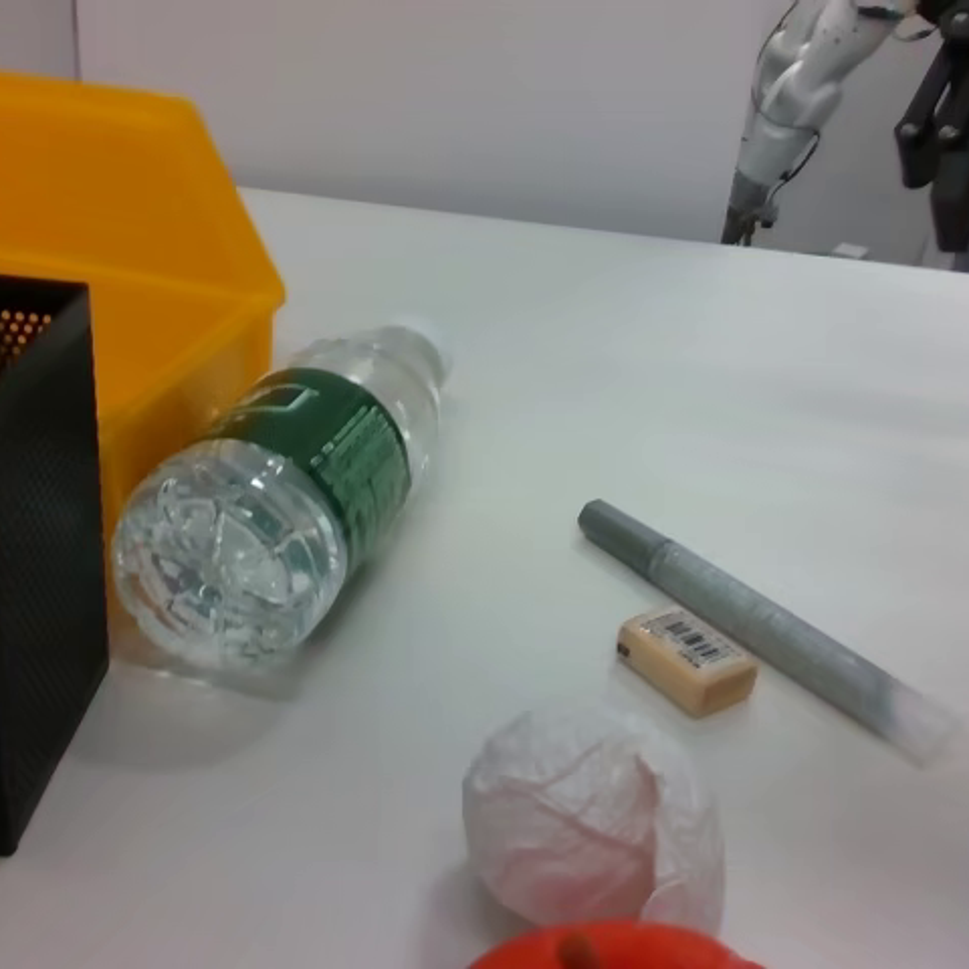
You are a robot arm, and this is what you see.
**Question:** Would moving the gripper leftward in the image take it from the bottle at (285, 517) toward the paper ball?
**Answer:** No.

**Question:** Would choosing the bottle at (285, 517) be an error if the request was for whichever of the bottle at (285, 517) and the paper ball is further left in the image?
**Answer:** No.

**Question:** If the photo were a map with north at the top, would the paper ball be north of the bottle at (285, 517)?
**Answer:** No.

